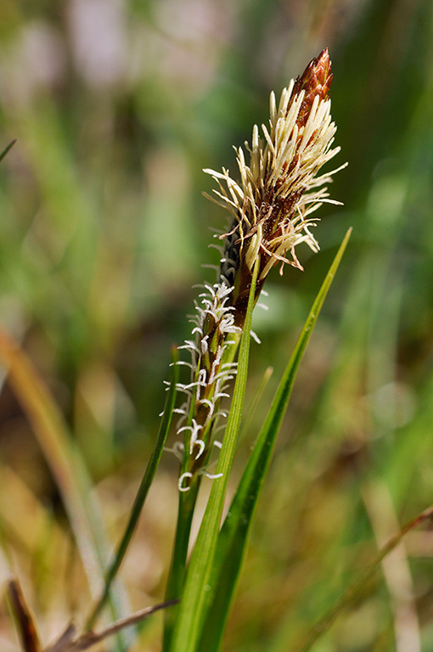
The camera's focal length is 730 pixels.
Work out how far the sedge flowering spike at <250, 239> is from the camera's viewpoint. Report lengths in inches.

~1.9 inches

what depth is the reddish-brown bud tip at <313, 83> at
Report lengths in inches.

~1.9 inches

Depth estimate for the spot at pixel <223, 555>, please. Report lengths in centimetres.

~5.8 centimetres

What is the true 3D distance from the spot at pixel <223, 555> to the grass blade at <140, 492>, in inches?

~0.3 inches

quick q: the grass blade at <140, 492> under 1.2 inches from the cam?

No

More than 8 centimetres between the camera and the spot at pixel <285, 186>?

No

